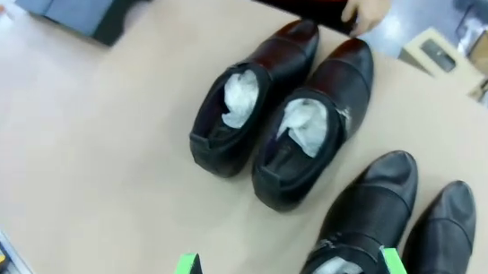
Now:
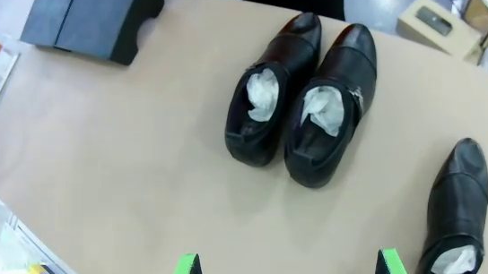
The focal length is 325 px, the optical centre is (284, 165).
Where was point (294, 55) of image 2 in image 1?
[283, 61]
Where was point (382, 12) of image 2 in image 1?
[387, 39]
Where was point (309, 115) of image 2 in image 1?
[288, 129]
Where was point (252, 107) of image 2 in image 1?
[227, 110]
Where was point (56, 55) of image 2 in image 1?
[45, 25]
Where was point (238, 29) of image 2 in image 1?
[230, 27]
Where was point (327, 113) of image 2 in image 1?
[308, 130]
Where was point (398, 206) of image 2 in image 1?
hidden
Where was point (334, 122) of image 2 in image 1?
[313, 141]
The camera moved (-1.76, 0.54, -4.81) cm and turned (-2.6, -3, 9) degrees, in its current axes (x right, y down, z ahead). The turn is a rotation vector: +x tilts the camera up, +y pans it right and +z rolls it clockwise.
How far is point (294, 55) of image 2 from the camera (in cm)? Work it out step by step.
Same point in image 1: (283, 61)
Lens distortion: too large to triangulate
Estimated depth: about 45.3 cm
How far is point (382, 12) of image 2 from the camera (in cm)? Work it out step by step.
Same point in image 1: (387, 39)
Lens distortion: too large to triangulate
Estimated depth: about 156.9 cm
